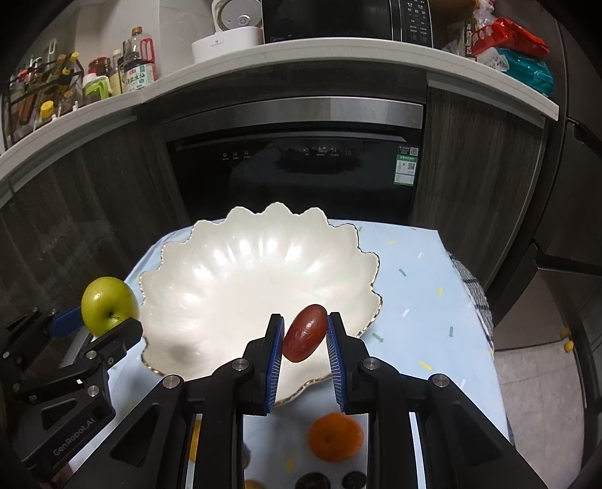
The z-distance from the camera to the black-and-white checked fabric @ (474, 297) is 26.6 cm.
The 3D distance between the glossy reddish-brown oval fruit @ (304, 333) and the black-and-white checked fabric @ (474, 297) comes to 29.2 cm.
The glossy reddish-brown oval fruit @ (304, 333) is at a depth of 10.9 cm.
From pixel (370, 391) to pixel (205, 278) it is 29.7 cm.
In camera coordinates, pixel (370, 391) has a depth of 6.5 cm.
